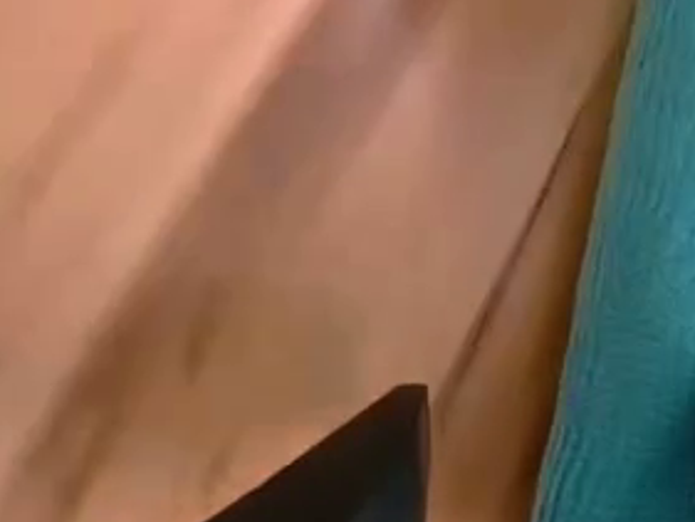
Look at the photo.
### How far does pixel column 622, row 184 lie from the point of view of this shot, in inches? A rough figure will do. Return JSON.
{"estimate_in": 5}

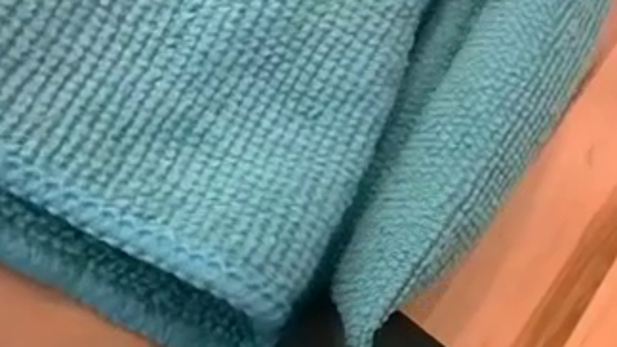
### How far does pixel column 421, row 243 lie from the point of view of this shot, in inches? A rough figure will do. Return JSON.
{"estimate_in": 4}

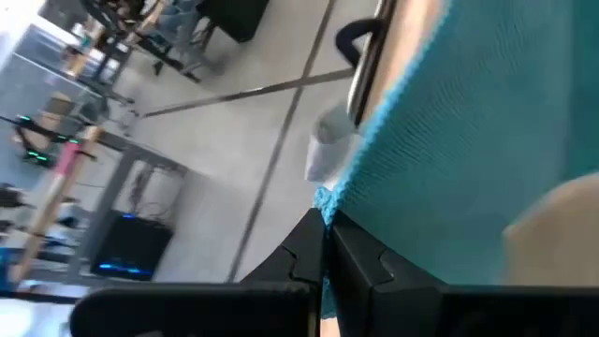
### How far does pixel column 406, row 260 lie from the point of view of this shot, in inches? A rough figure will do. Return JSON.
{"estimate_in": 3}

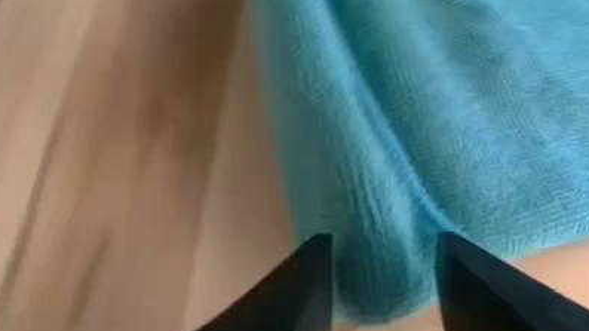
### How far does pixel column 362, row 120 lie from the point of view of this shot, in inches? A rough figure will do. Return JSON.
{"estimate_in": 5}

